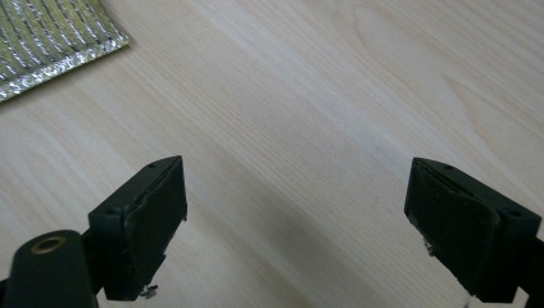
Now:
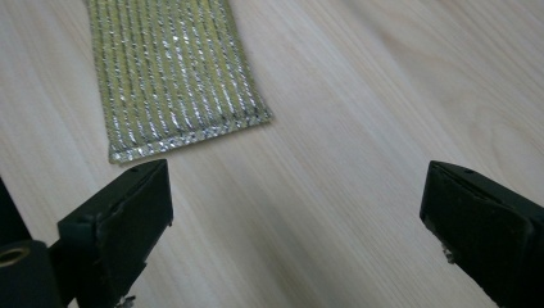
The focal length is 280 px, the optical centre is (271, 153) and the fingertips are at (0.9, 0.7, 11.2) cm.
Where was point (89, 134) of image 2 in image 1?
out of view
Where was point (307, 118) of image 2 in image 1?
[169, 37]
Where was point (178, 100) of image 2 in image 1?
[15, 34]
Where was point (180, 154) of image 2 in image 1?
[40, 95]
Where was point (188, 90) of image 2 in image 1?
[24, 22]
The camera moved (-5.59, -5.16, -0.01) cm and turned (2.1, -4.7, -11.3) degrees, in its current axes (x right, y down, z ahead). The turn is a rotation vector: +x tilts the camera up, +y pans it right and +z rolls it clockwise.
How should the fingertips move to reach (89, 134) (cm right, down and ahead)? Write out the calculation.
In image 1: out of view, so can't triangulate
Depth by eye ≈ 16.8 cm
Right of the camera ≈ -11.1 cm
Down from the camera ≈ -1.2 cm
Offset = (right, down, depth) − fingertips = (-11.1, -1.2, 16.8) − (0.9, 0.7, 11.2) = (-12.0, -1.9, 5.6) cm
Would closing now pinch that exact spot? no
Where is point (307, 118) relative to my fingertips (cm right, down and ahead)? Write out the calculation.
In image 1: (169, 37)
Lens distortion: small
Without the rotation = (169, 37) rotated by (-2.1, 4.7, 11.3) degrees = (218, 36)
Shift in x = 218 − 307 = -89 px
Pixels from centre = 218 − 271 = -53 px
Depth = (focal length × move right − pixels from centre × move ahead) ÷ shift = (280 × (-5.59) − (-53) × (-0.01)) ÷ (-89) = (-1565.2 − 0.53) ÷ (-89) = -1565.73 ÷ (-89) = 17.6 cm
Right of the camera = (x − centre x) × depth ÷ focal length = (307 − 271) × 17.6 ÷ 280 = 2.3 cm
Down from the camera = (y − centre y) × depth ÷ focal length = (118 − 153) × 17.6 ÷ 280 = -2.2 cm
Offset = (right, down, depth) − fingertips = (2.3, -2.2, 17.6) − (0.9, 0.7, 11.2) = (1.4, -2.9, 6.4) cm
Would closing now pinch that exact spot? no
